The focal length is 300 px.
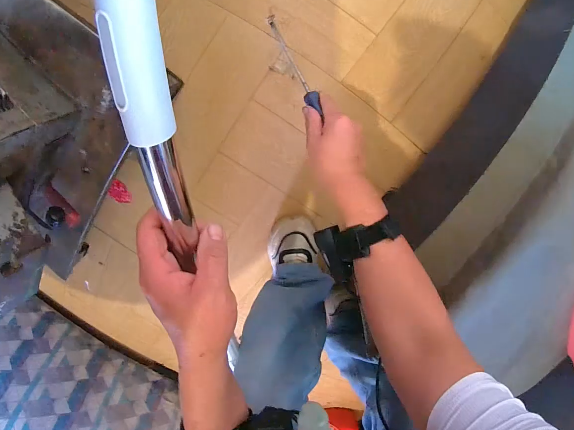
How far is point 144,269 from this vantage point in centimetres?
19.3

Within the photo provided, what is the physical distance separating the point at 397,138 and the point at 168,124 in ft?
1.60

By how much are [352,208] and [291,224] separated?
0.27 meters

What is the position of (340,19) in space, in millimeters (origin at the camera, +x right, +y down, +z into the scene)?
(99, -341, 447)

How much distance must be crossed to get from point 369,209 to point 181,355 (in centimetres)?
24.2

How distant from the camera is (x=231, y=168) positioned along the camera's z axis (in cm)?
58.3

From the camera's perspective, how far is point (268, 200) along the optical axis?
2.014 ft

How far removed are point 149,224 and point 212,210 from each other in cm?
44.1

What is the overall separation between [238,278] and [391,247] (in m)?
0.47

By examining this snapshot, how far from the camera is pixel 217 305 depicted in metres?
0.20

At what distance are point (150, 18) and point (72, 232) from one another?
58.4 cm

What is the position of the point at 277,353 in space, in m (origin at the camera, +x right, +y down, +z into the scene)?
(-0.011, 0.193, 0.392)

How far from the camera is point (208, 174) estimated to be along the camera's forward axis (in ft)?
1.94

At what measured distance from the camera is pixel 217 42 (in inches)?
18.39

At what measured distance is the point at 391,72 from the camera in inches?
19.07

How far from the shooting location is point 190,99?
1.699 ft

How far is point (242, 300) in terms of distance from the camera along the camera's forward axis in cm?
73.6

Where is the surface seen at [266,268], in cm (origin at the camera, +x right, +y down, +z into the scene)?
(-4.5, 12.2, 68.5)
